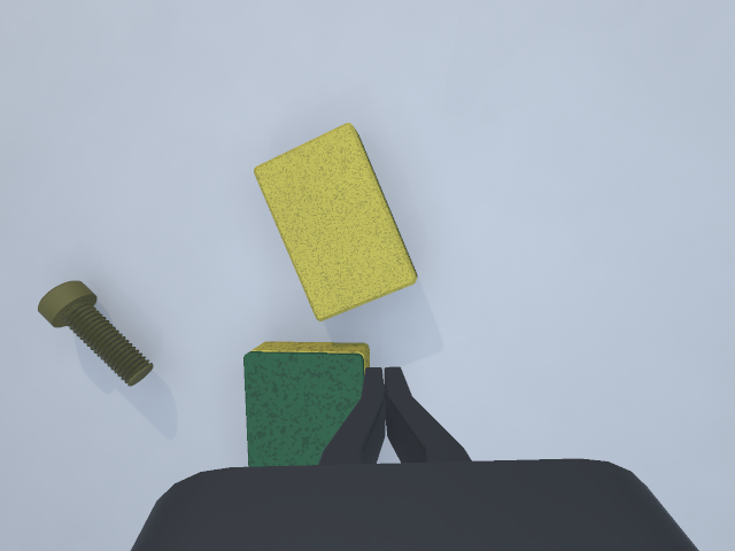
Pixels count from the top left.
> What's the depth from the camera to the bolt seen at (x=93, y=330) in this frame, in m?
0.281 metres
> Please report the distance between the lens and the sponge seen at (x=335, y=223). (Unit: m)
0.251 metres
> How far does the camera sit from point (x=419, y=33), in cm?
25.8 centimetres
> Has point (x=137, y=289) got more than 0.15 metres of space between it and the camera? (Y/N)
Y
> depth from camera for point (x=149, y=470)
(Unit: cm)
31.0 centimetres
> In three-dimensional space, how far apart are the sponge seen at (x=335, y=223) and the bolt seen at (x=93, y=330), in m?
0.176 metres
